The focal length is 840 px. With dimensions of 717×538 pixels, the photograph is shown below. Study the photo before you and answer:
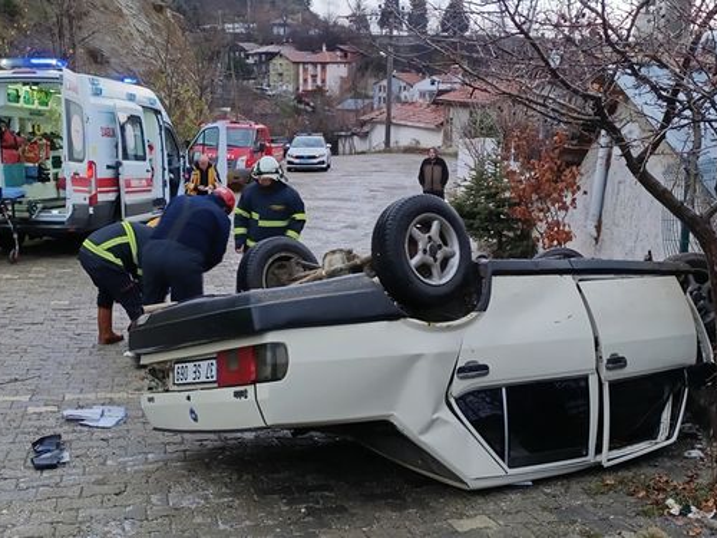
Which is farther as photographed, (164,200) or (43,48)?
(43,48)

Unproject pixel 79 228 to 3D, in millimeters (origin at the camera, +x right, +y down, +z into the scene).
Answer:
(-4024, -579, 12053)

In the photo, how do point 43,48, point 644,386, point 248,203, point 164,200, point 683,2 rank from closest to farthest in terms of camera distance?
point 683,2, point 644,386, point 248,203, point 164,200, point 43,48

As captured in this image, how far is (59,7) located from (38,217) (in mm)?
13261

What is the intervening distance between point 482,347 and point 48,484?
7.67ft

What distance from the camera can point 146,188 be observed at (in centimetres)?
1396

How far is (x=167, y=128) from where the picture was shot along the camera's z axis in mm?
15223

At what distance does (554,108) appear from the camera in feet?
13.2

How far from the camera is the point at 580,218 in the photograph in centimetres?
1117

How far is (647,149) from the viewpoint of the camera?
381 cm

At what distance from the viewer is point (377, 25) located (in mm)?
4365

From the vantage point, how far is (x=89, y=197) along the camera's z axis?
12.2 metres

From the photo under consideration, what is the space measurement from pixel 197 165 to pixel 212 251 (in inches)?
353

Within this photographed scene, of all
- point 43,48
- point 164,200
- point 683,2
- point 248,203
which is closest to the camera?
point 683,2

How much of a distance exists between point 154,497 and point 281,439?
1.10 metres

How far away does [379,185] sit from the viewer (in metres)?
25.8

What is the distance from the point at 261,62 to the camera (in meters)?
78.6

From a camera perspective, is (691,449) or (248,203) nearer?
(691,449)

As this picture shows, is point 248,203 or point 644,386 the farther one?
point 248,203

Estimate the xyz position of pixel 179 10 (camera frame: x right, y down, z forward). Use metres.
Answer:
(-11.61, -16.78, 54.38)

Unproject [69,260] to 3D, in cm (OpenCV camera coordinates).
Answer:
(-437, -13, 1263)

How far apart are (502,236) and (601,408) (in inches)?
289

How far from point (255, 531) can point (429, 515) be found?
0.82 meters
